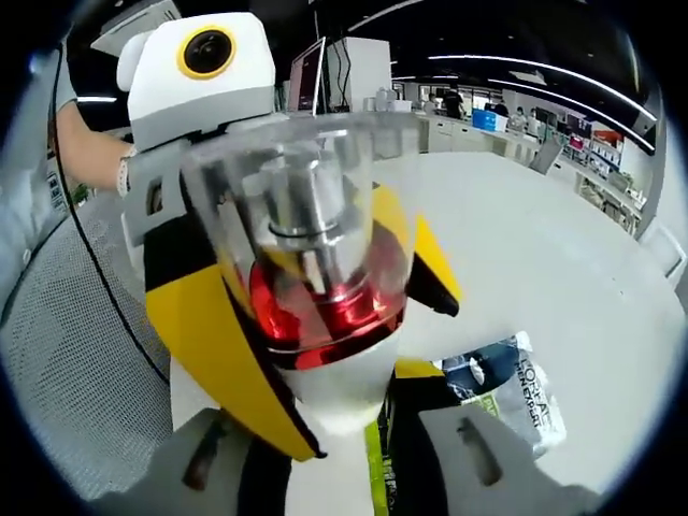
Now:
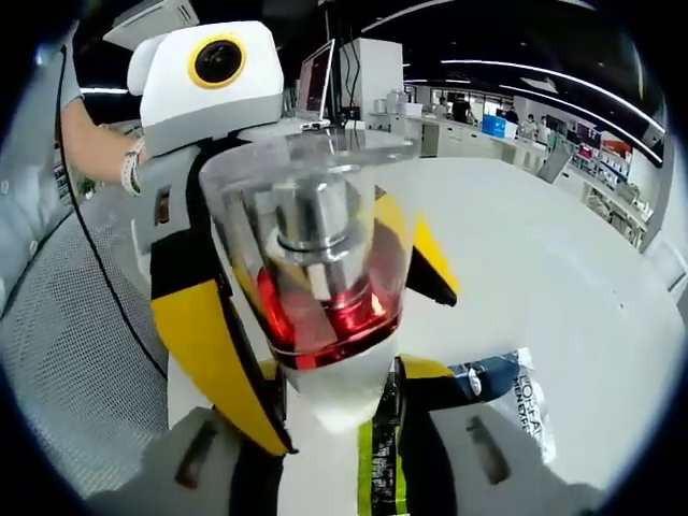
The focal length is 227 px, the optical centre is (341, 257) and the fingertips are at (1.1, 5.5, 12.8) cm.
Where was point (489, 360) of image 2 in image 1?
[488, 347]
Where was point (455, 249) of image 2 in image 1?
[454, 243]
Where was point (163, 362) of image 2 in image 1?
[165, 367]
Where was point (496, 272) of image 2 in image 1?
[493, 263]
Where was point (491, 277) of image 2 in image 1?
[489, 268]
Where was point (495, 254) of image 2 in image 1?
[492, 245]
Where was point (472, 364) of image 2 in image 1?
[471, 354]
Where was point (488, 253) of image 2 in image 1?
[486, 245]
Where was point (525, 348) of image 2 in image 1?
[522, 332]
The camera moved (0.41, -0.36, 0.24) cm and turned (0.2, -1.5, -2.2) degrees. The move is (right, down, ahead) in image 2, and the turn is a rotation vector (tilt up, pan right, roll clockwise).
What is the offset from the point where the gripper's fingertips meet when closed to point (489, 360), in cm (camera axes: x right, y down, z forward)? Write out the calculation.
In image 1: (488, 347)
Lens distortion: too large to triangulate
Depth by eye ≈ 14.7 cm
Right of the camera ≈ 12.5 cm
Down from the camera ≈ 8.7 cm
From the fingertips = (right, down, depth) - fingertips = (12.5, 8.7, 14.7) - (1.1, 5.5, 12.8) = (11.4, 3.2, 1.9) cm
Between the fingers? no
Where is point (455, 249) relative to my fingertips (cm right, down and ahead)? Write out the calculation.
In image 1: (454, 243)
Lens distortion: small
Without the rotation = (454, 243) rotated by (-0.2, 1.5, 2.2) degrees = (462, 248)
Parallax in x = 462 - 455 = 7 px, too small to triangulate
Depth by eye ≈ 27.6 cm
Right of the camera ≈ 15.1 cm
Down from the camera ≈ -1.0 cm
From the fingertips = (right, down, depth) - fingertips = (15.1, -1.0, 27.6) - (1.1, 5.5, 12.8) = (14.0, -6.5, 14.8) cm
Between the fingers? no
